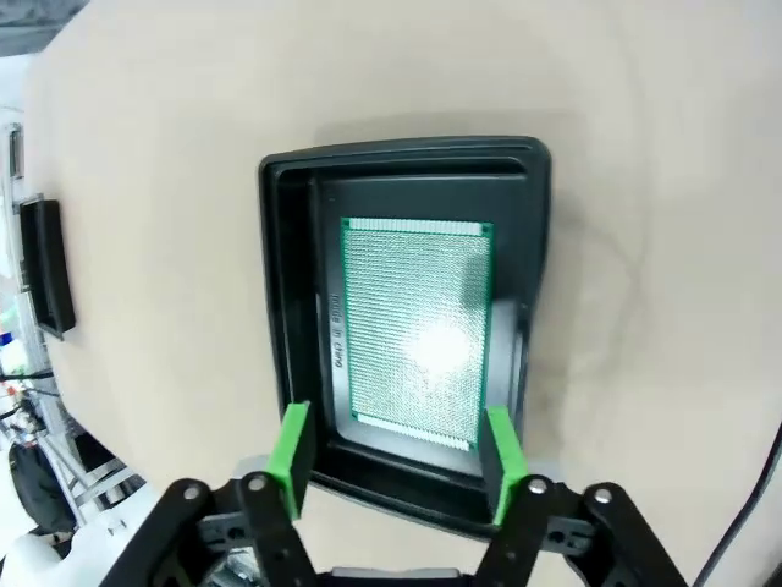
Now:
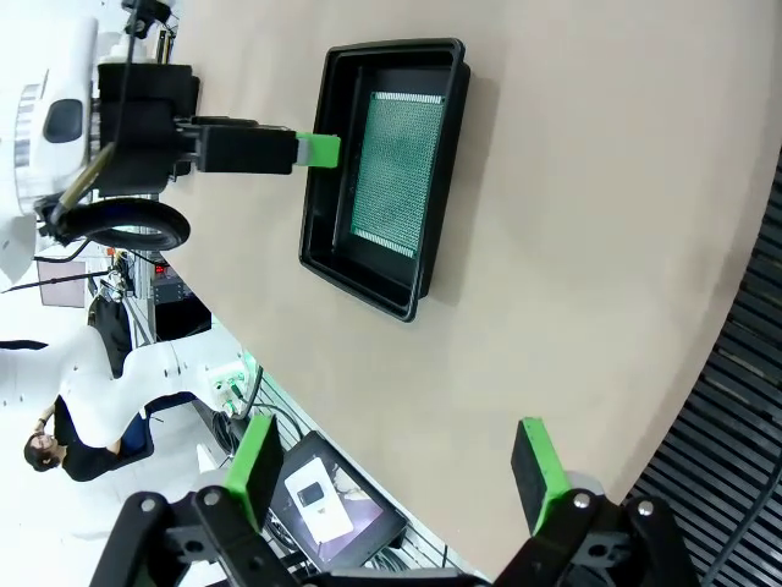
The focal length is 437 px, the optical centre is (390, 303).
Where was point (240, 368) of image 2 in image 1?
hidden
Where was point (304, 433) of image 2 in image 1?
hidden
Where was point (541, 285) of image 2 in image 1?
[670, 457]
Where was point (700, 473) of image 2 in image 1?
out of view
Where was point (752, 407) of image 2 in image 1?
out of view
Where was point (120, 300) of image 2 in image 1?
[36, 441]
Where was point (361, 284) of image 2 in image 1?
[410, 503]
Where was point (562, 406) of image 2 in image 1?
[694, 556]
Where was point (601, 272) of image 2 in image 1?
[743, 428]
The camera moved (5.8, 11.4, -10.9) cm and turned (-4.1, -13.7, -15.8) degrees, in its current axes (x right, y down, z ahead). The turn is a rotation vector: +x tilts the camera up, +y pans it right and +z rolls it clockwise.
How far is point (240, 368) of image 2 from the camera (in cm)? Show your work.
In image 1: hidden, so can't triangulate
Depth by eye ≈ 88.7 cm
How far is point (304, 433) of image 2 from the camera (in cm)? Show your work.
In image 1: hidden, so can't triangulate
Depth by eye ≈ 77.5 cm
